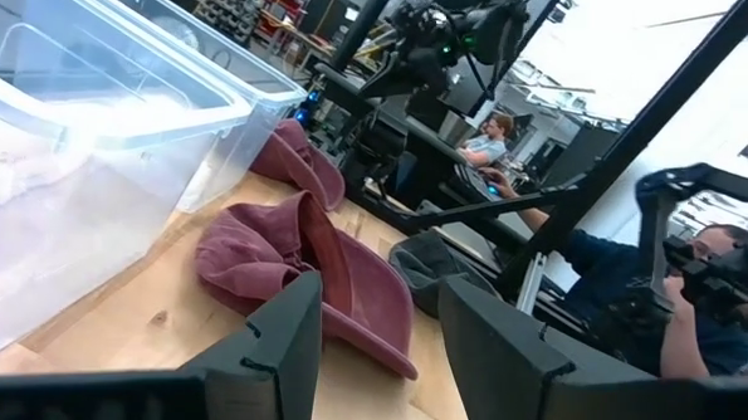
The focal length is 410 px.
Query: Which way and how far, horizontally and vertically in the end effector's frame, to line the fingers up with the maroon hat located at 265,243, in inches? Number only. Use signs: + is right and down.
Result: -3.5, 3.8
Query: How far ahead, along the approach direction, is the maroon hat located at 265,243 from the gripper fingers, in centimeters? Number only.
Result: 25.4
